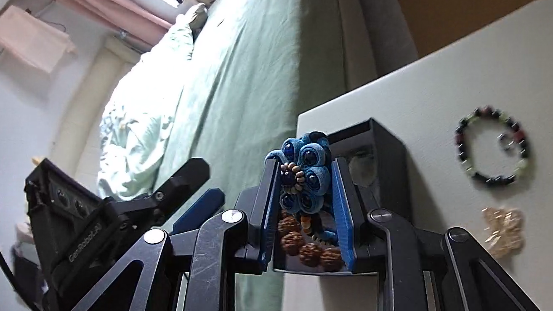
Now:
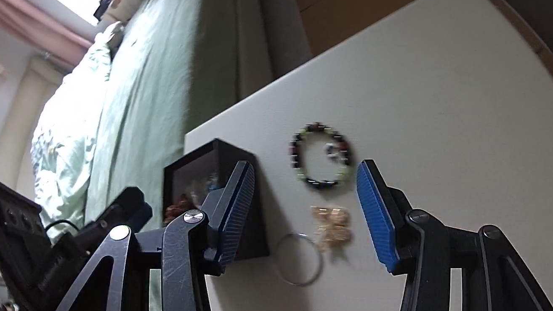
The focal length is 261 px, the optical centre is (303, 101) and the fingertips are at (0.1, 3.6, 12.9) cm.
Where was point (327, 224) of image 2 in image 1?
[501, 230]
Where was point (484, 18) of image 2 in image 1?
out of view
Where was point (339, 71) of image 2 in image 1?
[500, 52]
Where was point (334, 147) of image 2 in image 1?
[509, 136]
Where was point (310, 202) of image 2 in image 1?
[478, 202]
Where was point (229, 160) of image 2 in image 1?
[382, 143]
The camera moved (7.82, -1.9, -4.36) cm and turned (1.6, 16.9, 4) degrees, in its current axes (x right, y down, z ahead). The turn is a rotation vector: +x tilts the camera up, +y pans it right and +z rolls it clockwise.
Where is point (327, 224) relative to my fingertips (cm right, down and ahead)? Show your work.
Match in image 1: (501, 230)
Lens distortion: too large to triangulate
Depth by eye ≈ 19.8 cm
Right of the camera ≈ 2.0 cm
Down from the camera ≈ 10.2 cm
Offset = (right, down, depth) - fingertips = (2.0, 10.2, 19.8) - (0.1, 3.6, 12.9) = (1.9, 6.6, 6.9) cm
Between the fingers? no
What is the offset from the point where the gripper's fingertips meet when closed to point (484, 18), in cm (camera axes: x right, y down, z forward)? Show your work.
Match in image 1: out of view, so can't triangulate
Depth by eye ≈ 18.9 cm
Right of the camera ≈ 16.8 cm
Down from the camera ≈ -7.7 cm
Offset = (right, down, depth) - fingertips = (16.8, -7.7, 18.9) - (0.1, 3.6, 12.9) = (16.7, -11.3, 6.0) cm
Between the fingers? no
